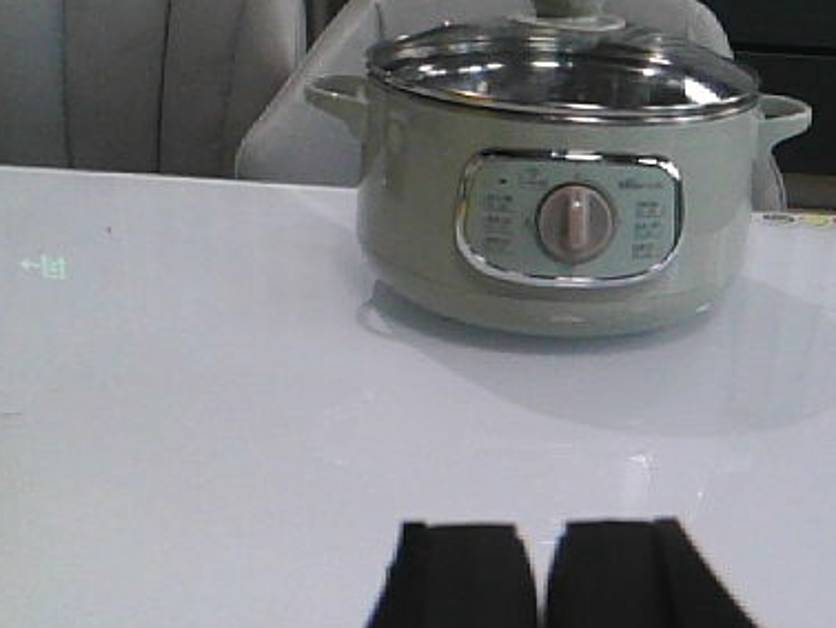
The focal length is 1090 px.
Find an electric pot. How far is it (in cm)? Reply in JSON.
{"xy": [564, 154], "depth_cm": 56.2}
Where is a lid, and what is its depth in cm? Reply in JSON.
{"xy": [568, 45], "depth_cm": 63.9}
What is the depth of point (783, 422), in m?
0.56
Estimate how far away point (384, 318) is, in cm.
65.3
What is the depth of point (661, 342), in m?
0.64
